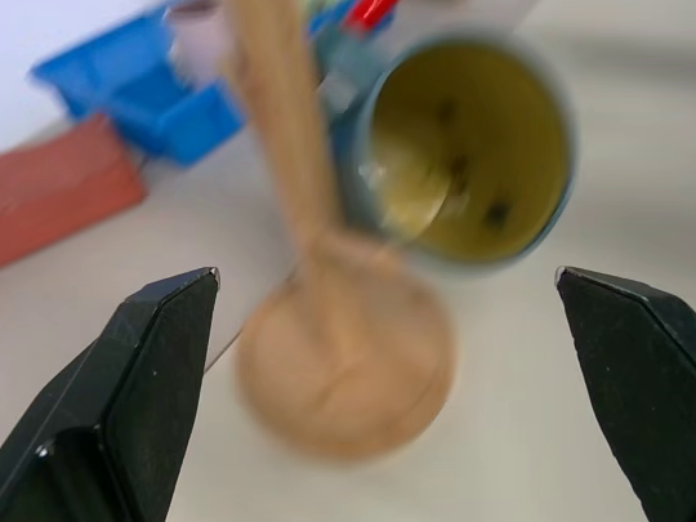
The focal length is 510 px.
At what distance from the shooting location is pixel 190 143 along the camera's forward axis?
1.540ft

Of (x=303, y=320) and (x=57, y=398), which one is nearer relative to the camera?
(x=57, y=398)

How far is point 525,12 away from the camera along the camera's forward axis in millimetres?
604

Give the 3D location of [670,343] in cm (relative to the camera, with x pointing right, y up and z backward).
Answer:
(4.5, -1.2, -7.0)

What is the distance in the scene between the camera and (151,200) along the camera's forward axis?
46.2 cm

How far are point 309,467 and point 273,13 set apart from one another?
21.7 cm

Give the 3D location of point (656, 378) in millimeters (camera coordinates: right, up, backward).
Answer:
(45, -17, -73)

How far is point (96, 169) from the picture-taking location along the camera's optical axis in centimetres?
44.2

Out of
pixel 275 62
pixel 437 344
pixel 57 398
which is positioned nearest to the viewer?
pixel 57 398

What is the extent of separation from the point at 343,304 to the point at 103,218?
0.291 m

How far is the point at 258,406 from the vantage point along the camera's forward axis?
0.966 feet

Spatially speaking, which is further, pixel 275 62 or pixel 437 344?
pixel 437 344

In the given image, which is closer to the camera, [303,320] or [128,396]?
[128,396]

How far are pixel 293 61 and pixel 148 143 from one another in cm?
36.0

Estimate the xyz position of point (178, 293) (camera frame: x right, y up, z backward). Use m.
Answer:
(-0.028, -0.005, -0.083)

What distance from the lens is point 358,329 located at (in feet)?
0.912

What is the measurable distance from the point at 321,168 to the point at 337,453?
0.155m

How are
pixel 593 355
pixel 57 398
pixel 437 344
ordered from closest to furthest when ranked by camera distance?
pixel 57 398, pixel 593 355, pixel 437 344

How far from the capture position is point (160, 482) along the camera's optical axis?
73mm

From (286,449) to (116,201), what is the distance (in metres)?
0.285

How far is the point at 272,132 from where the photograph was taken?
0.184 metres

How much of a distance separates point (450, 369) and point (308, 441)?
8.9cm

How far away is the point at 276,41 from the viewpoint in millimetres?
163
